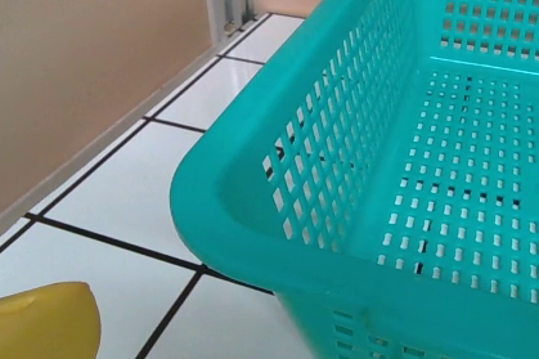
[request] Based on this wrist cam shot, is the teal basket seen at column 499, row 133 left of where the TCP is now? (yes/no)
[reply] No.
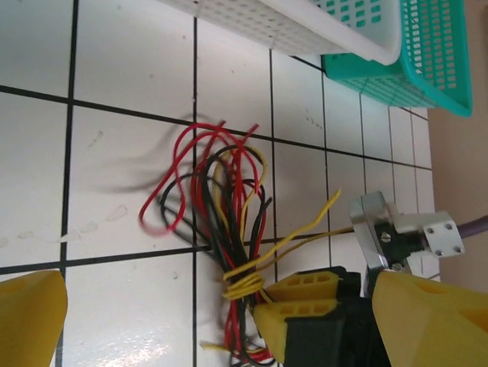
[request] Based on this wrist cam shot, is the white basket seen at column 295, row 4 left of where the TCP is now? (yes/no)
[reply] No.
